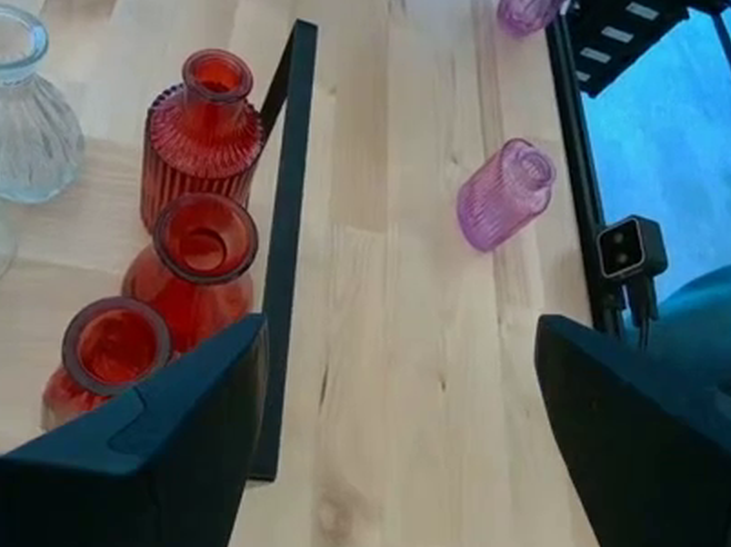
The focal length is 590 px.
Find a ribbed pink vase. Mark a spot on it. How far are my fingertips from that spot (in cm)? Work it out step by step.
Where the fingertips would meet: pixel (400, 337), depth ≈ 11.0 cm
Ribbed pink vase: pixel (504, 195), depth ≈ 43.4 cm
Ahead = object depth - fingertip depth = 43.4 - 11.0 = 32.4 cm
Right of the fingertips ≈ 10.7 cm
Down from the fingertips ≈ -4.8 cm
Straight-line distance = sqrt(ahead^2 + right^2 + down^2) = sqrt(32.4^2 + 10.7^2 + (-4.8)^2) = 34.5 cm
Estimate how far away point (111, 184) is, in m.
0.351
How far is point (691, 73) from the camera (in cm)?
226.1
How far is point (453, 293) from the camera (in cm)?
45.3
